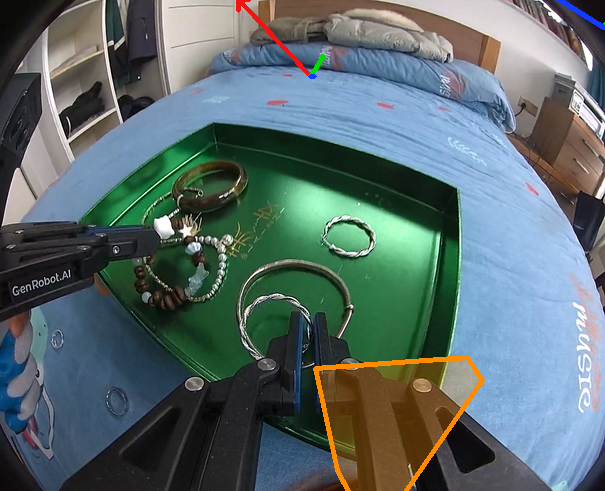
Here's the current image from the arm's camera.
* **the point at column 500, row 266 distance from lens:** 16.7 centimetres
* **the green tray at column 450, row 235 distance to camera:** 15.7 centimetres
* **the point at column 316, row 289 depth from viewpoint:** 14.7 centimetres
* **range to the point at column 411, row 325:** 13.4 centimetres
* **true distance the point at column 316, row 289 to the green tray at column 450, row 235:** 11.3 centimetres
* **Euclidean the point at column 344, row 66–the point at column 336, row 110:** 67.0 centimetres
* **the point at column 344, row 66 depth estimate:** 74.7 centimetres
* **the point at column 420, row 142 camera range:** 31.9 centimetres
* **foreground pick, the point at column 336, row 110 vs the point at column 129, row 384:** the point at column 129, row 384
